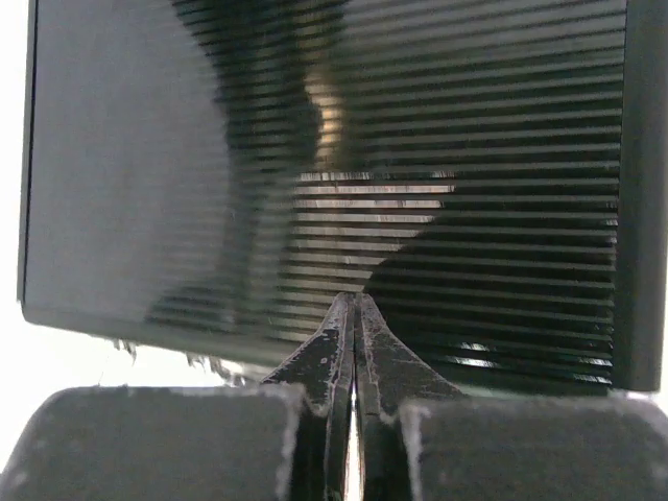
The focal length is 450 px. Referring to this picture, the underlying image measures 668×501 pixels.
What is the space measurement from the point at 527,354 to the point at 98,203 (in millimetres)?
267

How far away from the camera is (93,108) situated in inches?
11.66

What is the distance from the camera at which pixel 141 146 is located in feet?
0.904

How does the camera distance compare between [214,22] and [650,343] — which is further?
[214,22]

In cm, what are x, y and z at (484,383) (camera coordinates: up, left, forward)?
(-5.4, -6.1, 17.9)

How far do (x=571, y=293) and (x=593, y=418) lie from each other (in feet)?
0.504

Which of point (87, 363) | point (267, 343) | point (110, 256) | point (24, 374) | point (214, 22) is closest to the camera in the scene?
point (267, 343)

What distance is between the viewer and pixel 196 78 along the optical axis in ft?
0.831

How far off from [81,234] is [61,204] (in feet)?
0.100

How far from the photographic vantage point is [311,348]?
9.6cm

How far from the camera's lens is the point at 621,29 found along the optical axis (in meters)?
0.160

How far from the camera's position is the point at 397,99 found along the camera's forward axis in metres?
0.195

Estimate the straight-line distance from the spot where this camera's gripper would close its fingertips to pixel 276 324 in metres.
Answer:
0.087

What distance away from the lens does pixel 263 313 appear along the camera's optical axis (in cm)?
22.9

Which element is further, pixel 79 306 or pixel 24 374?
pixel 24 374

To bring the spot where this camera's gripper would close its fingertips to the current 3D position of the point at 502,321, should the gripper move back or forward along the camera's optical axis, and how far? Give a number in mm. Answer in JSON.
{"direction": "forward", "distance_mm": 28}

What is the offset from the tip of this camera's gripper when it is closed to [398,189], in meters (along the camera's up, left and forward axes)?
(0.043, -0.021, 0.044)

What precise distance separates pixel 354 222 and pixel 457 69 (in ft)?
0.256

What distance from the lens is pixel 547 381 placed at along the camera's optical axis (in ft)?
0.559

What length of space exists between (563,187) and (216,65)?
0.187 m

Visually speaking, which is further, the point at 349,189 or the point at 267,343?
the point at 267,343

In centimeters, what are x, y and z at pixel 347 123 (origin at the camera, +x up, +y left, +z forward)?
(5.8, -0.6, 20.6)

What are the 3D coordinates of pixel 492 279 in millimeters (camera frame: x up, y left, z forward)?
(-12, -64, 178)

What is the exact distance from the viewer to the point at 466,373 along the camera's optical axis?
0.595 ft

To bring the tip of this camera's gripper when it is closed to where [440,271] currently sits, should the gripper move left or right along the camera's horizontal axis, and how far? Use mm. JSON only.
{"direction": "right", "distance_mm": 38}

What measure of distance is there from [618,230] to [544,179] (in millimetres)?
32

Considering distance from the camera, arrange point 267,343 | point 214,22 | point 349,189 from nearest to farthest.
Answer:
point 349,189, point 267,343, point 214,22
